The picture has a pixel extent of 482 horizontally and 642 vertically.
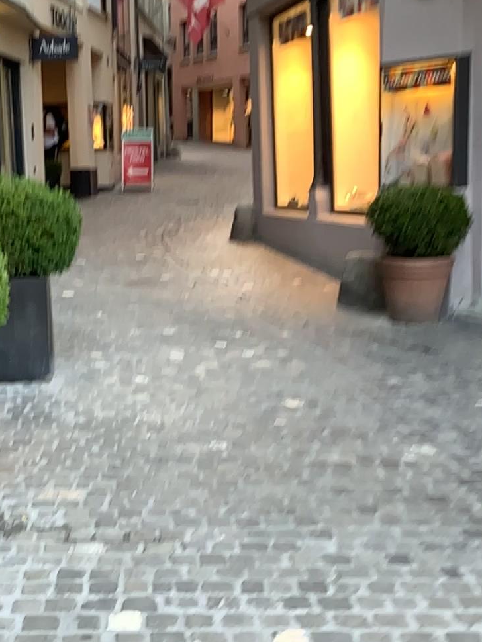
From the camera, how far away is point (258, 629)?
2.87 metres

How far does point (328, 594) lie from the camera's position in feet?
10.2

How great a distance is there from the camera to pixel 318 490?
13.4 feet

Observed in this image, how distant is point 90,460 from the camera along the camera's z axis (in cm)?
442

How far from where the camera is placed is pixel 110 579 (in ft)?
10.5

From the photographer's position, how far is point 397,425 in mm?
5007
